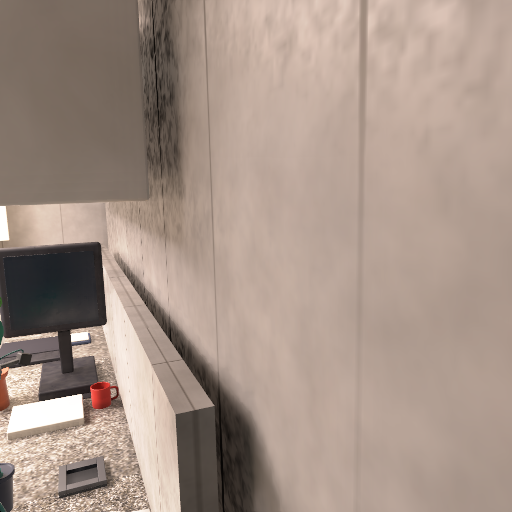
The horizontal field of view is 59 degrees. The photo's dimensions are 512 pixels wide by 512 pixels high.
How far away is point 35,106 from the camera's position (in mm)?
1155

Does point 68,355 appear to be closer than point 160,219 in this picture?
No

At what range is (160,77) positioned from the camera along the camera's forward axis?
1.505 metres

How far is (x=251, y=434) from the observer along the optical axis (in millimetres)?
960

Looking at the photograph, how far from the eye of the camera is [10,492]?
96.7 centimetres

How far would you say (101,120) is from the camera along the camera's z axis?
122.0 centimetres

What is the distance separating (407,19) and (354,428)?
48.0 centimetres

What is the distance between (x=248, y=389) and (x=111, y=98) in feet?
2.774

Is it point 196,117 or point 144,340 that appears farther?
point 144,340

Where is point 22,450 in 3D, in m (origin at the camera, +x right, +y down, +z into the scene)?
(-0.898, 0.748, 1.734)

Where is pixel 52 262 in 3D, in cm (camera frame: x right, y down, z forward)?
(-98.9, 3.2, 219.2)

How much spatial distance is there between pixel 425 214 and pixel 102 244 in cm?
336.9

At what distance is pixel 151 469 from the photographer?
4.273 ft

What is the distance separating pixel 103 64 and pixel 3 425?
157.5 cm

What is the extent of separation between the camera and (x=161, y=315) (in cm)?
186.4

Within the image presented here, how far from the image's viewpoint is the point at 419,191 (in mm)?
445

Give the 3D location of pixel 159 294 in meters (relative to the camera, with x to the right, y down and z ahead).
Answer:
(-0.399, 0.159, 1.867)

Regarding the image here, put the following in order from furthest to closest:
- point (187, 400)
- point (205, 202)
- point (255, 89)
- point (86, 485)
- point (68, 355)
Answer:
point (68, 355), point (86, 485), point (205, 202), point (187, 400), point (255, 89)

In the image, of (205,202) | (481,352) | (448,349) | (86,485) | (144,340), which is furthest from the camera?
(86,485)

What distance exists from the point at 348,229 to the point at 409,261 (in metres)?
0.113

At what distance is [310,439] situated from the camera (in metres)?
0.707

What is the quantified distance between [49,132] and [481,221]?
1.117 meters

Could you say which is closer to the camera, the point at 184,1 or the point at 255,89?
the point at 255,89
